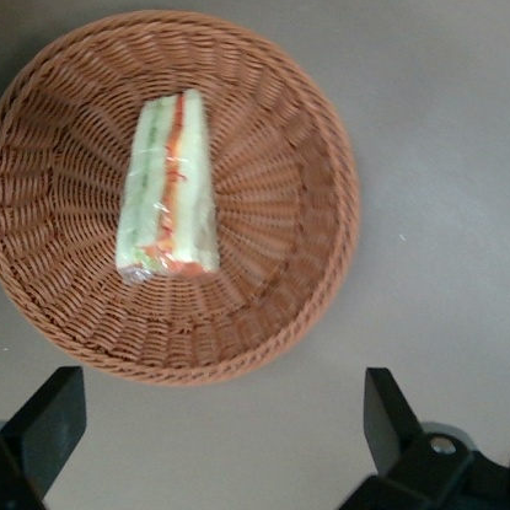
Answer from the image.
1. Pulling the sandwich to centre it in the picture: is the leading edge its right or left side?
Right.
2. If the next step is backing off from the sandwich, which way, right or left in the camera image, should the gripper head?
Right.
